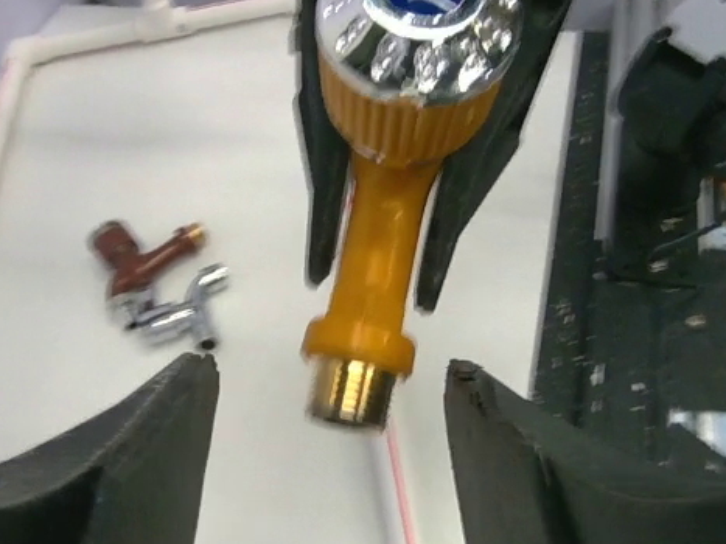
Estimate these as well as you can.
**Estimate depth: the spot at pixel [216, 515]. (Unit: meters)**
0.42 m

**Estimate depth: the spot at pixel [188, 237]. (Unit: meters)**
0.55 m

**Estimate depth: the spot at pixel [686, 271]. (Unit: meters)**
0.49 m

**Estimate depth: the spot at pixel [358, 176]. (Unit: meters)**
0.16 m

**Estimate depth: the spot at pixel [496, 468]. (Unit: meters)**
0.10 m

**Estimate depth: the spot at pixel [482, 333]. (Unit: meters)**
0.49 m

